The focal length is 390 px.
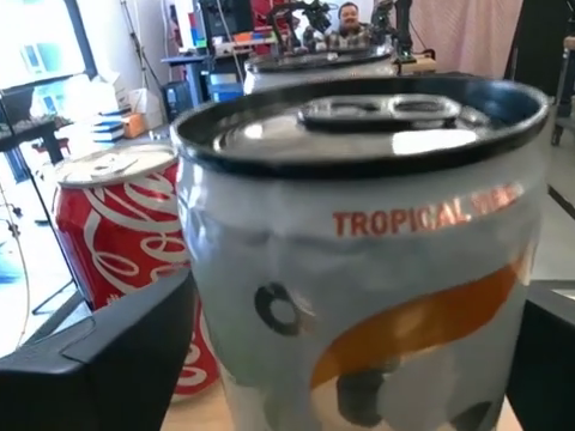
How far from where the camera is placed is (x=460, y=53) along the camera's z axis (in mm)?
3649

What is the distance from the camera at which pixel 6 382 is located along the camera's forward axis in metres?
0.046

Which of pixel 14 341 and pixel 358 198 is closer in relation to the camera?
pixel 358 198

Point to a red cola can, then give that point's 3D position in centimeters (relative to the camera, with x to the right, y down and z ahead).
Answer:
[132, 250], at (-6.1, 1.4, 15.4)

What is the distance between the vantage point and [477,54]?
3.607 meters

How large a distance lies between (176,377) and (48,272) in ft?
8.945

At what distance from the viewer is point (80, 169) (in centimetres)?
16.3

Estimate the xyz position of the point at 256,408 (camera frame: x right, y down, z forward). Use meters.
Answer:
(-0.006, 0.037, 0.073)

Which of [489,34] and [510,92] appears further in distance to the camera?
[489,34]

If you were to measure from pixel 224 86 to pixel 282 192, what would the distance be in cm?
380.3

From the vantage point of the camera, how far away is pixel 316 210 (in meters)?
0.052

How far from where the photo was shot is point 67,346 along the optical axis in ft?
0.211

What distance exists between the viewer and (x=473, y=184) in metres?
0.052

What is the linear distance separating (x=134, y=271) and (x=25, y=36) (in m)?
5.502

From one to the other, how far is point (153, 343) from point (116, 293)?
9.3cm

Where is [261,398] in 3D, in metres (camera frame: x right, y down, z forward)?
(-0.005, 0.034, 0.071)

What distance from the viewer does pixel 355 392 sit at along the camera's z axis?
62 millimetres

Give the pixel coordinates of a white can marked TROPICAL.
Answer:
(359, 240)

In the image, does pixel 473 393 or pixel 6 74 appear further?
pixel 6 74
